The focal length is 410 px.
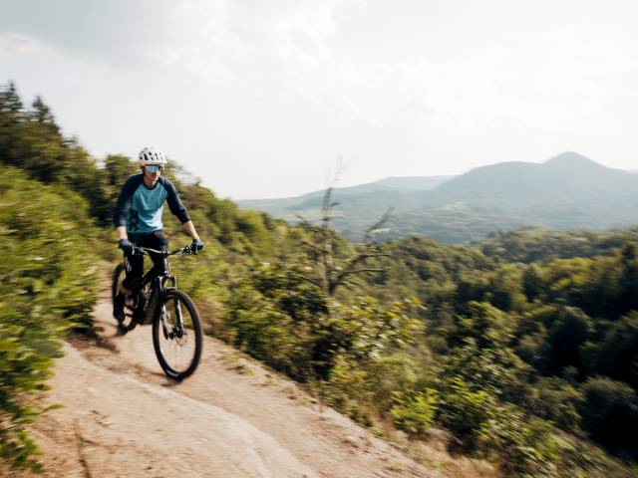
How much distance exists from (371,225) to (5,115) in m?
10.6

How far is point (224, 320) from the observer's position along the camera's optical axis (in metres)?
7.18

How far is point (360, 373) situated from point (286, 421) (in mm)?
1952

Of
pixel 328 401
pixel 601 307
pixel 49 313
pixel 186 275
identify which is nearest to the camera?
pixel 49 313

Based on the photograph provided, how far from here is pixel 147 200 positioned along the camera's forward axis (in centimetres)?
515

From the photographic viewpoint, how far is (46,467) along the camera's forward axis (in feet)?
9.73

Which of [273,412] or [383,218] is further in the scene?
[383,218]

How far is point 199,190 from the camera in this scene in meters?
16.6

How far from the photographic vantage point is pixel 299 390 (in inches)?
217

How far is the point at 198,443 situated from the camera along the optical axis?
367 centimetres

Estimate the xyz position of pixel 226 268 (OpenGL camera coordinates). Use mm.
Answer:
(-2509, -800, -11195)

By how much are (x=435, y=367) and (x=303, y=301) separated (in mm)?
7090

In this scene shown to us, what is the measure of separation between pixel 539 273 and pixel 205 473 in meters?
80.2

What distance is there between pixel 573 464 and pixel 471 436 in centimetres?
575

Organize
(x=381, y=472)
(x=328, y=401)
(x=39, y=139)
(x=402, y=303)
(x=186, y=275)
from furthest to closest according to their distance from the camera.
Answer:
1. (x=39, y=139)
2. (x=186, y=275)
3. (x=402, y=303)
4. (x=328, y=401)
5. (x=381, y=472)

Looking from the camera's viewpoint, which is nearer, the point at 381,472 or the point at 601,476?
the point at 381,472

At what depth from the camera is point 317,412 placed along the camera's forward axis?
16.3 ft

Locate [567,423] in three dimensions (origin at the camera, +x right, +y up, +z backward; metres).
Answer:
(14.65, -10.89, -24.23)

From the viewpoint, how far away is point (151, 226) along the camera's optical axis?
523 cm

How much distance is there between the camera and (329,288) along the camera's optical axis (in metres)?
7.27

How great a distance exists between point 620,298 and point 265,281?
212 ft

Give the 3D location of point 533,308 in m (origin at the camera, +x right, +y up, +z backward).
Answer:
(32.35, -10.43, -61.97)

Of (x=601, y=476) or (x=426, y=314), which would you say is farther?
(x=426, y=314)
